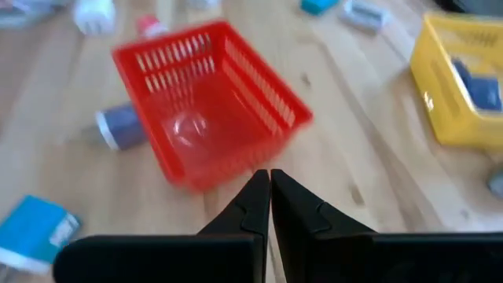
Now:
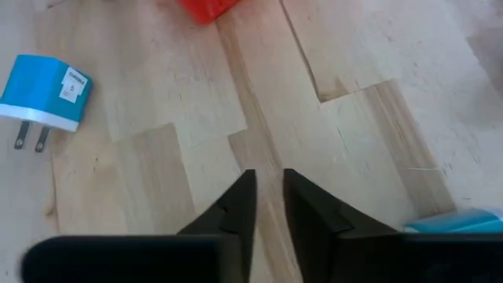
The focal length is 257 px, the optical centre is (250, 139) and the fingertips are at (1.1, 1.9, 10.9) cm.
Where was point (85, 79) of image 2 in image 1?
[77, 223]
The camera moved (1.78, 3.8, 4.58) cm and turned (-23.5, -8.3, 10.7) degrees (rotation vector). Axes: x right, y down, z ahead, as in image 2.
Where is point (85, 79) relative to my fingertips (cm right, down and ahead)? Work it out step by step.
Match in image 1: (77, 223)
Lens distortion: small
With the camera's turn undone = (77, 223) rotated by (23.5, 8.3, -10.7) degrees = (142, 136)
Parallax in x = 142 - 85 = 57 px
Pixels from centre = 142 - 250 = -108 px
Depth = (focal length * move right - pixels from centre * move ahead) / parallax = (257 * 1.78 - (-108) * 4.58) / 57 = (457.46 - (-494.64)) / 57 = 952.1 / 57 = 16.7 cm
Right of the camera = (x - centre x) * depth / focal length = (85 - 250) * 16.7 / 257 = -10.7 cm
Down from the camera = (y - centre y) * depth / focal length = (79 - 139) * 16.7 / 257 = -3.9 cm
Offset = (right, down, depth) - fingertips = (-10.7, -3.9, 16.7) - (1.1, 1.9, 10.9) = (-11.8, -5.8, 5.8) cm
Between the fingers? no
